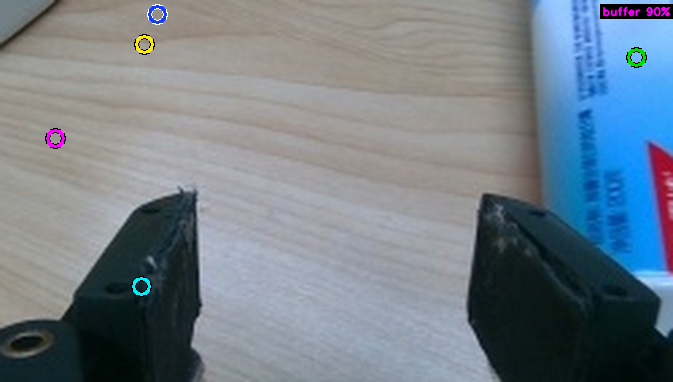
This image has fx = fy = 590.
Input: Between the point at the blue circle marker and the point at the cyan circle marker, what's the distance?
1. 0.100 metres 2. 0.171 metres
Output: 2
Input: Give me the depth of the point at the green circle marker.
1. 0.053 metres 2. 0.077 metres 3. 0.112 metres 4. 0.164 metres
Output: 4
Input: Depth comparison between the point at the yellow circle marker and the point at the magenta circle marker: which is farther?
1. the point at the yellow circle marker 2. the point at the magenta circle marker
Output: 1
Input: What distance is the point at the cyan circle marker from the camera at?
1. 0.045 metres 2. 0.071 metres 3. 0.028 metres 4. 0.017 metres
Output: 2
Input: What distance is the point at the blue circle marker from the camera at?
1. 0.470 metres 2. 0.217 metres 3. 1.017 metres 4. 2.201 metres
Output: 2
